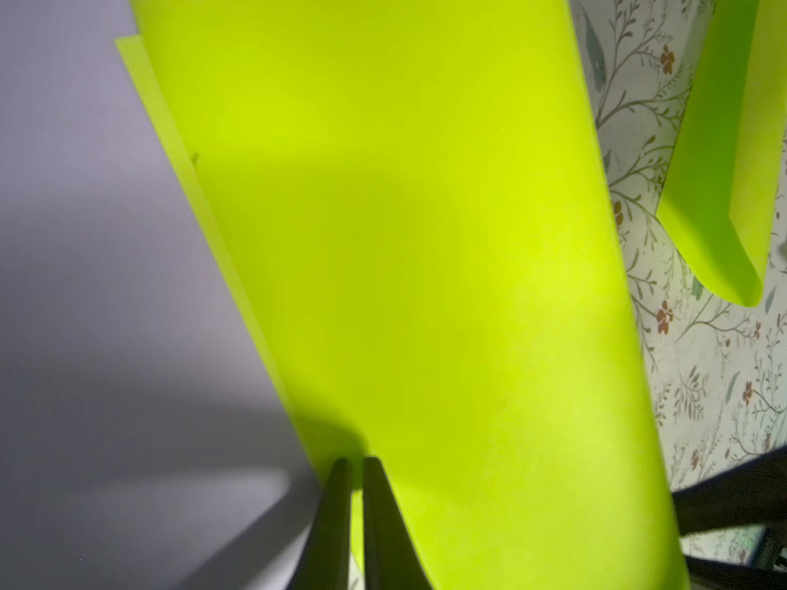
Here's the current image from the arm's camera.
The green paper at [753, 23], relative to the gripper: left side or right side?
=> right
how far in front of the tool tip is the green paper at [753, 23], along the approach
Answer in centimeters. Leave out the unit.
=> 15.8
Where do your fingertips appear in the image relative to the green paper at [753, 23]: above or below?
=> below
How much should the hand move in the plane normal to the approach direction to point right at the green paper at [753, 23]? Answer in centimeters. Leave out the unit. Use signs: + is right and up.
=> [21.0, 11.6]
